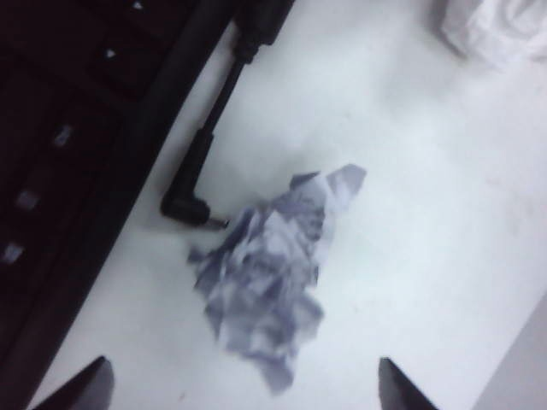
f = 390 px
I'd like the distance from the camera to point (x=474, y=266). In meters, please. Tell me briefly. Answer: Measured from the camera, point (x=474, y=266) is 0.175 m away.
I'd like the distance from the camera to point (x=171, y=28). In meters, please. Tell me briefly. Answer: Along the camera's viewing axis, point (x=171, y=28) is 0.128 m out.
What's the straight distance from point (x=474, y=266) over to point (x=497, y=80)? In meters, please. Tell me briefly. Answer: The distance from point (x=474, y=266) to point (x=497, y=80) is 0.082 m.
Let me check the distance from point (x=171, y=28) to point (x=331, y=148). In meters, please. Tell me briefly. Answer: Going straight from point (x=171, y=28) to point (x=331, y=148) covers 0.075 m.
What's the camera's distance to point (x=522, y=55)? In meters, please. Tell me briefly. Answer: Seen from the camera, point (x=522, y=55) lies at a depth of 0.168 m.
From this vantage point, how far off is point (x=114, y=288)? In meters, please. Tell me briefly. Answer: The z-distance from the camera to point (x=114, y=288) is 0.156 m.
